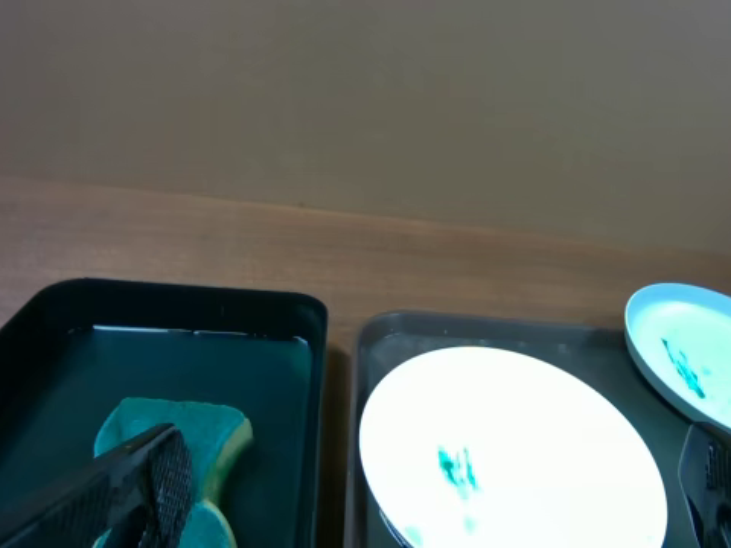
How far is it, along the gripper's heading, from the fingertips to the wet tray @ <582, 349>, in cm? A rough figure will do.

30 cm

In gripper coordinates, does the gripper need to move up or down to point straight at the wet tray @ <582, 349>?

down

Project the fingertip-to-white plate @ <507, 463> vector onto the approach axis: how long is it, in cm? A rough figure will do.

16 cm

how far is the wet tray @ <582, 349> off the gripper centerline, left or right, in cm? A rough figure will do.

13 cm to the right

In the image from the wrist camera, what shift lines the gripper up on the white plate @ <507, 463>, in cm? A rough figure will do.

4 cm to the right, 17 cm down

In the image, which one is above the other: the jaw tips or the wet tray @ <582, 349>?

the wet tray @ <582, 349>

